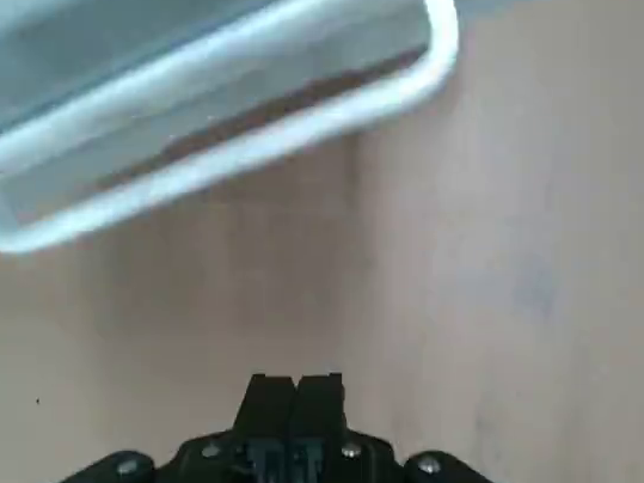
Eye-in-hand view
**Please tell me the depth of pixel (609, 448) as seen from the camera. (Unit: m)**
0.384

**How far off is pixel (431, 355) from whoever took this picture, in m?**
0.400

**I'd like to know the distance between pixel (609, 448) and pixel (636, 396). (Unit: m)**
0.052

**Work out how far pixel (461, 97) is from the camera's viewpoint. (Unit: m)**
0.370

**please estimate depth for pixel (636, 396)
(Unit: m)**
0.375

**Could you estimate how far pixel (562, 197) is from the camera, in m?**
0.366

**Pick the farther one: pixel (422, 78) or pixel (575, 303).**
pixel (575, 303)

